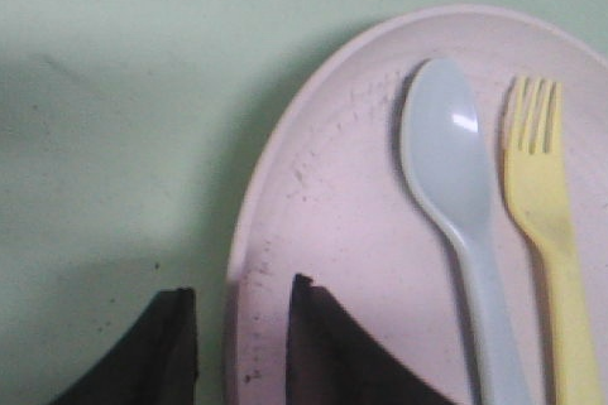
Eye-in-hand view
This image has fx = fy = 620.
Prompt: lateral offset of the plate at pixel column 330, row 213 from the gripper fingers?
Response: About 2.5cm to the right, I think.

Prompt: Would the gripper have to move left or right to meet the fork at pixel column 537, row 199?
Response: I'm going with right.

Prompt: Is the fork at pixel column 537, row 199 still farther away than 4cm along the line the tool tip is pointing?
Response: Yes

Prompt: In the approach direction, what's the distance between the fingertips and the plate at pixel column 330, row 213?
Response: 5.8cm along the approach axis.

